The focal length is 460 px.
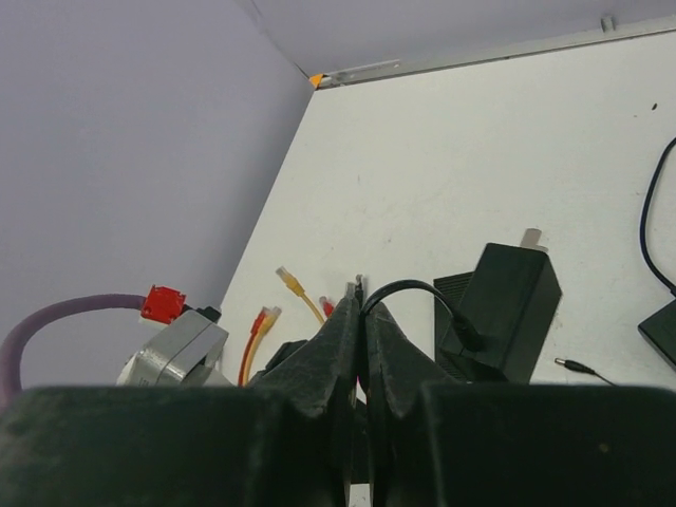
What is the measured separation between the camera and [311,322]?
2.064ft

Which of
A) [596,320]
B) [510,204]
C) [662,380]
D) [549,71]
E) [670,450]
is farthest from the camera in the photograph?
[549,71]

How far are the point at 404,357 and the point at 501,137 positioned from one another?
1.752 feet

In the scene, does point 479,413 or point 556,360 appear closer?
point 479,413

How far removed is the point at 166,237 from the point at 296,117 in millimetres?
351

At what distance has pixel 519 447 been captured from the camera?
0.030 meters

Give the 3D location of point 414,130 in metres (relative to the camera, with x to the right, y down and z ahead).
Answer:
(0.113, -0.180, 0.662)

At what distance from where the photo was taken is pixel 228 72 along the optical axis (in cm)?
79.8

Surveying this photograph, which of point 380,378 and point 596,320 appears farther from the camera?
point 596,320

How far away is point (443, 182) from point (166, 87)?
45.3 centimetres

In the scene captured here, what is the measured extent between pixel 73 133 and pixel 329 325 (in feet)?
2.152

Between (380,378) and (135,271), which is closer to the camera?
(380,378)

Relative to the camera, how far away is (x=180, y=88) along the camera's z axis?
74.0 centimetres

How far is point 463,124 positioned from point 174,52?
0.459 meters

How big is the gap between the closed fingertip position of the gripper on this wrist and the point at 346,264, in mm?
484

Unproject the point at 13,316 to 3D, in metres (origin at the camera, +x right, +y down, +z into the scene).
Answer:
(-0.414, 0.080, 0.611)

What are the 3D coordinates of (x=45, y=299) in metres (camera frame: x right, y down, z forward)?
(-0.388, 0.061, 0.635)

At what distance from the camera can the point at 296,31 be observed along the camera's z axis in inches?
31.76

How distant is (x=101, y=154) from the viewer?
2.189ft

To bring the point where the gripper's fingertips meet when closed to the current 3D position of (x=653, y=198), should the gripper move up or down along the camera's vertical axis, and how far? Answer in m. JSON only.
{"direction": "up", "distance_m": 0.072}

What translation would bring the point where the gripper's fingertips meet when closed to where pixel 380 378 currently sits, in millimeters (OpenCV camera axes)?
(0, 5, -65)

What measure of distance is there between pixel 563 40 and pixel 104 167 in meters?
0.651

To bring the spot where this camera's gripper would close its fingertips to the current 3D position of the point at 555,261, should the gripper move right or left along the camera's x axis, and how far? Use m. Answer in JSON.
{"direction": "right", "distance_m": 0.216}

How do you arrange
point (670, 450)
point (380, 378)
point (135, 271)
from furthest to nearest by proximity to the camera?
1. point (135, 271)
2. point (380, 378)
3. point (670, 450)

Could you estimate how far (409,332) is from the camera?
53.0 centimetres

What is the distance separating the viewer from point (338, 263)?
64.4 cm

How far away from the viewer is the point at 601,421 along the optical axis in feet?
0.100
